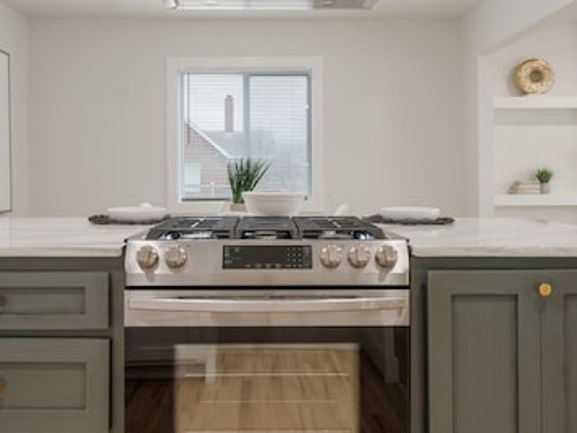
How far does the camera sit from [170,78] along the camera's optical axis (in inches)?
198

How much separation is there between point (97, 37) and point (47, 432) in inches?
160

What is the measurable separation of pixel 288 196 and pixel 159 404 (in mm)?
849

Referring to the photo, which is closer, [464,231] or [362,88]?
[464,231]

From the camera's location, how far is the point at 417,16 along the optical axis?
503cm

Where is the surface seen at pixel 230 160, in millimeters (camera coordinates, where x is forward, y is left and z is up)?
(5229, 515, 498)

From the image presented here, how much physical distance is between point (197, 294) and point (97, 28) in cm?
406

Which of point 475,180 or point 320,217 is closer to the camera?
point 320,217

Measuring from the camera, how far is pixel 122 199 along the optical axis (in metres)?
5.10

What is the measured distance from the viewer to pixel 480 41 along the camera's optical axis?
4656 mm

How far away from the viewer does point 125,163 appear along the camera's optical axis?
16.7 ft

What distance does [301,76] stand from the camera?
520 cm

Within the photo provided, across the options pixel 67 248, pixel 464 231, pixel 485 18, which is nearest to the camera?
pixel 67 248

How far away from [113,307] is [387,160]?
3.87 m

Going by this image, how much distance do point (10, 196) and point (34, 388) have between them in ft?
11.2

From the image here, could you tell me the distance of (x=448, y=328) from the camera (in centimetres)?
164

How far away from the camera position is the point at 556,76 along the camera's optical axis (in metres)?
4.97

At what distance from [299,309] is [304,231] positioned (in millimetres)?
260

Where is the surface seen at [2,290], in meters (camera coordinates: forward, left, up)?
(1.63, 0.78, -0.20)

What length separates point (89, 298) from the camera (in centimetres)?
163

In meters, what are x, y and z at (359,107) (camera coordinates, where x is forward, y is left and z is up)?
(5.14, -0.62, 0.96)

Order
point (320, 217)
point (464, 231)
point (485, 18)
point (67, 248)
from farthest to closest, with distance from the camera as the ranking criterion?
point (485, 18), point (320, 217), point (464, 231), point (67, 248)
